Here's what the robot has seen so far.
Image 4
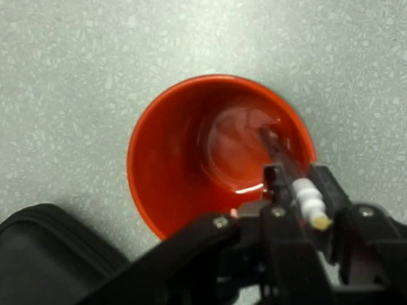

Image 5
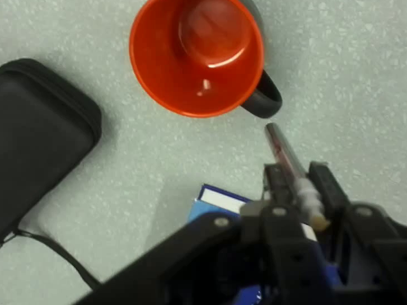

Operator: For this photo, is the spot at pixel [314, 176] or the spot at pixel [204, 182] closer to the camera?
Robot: spot at pixel [314, 176]
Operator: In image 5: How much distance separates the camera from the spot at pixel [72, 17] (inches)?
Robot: 14.3
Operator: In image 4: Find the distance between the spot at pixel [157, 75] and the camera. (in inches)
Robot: 10.9
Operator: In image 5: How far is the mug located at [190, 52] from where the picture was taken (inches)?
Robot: 13.3
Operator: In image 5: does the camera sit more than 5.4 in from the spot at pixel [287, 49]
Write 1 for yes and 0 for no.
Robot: 1
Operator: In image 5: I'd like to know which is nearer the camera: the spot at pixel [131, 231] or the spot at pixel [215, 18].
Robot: spot at pixel [215, 18]
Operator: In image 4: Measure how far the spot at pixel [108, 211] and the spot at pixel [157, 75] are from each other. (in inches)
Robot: 4.3
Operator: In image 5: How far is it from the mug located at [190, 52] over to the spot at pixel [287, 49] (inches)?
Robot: 3.1
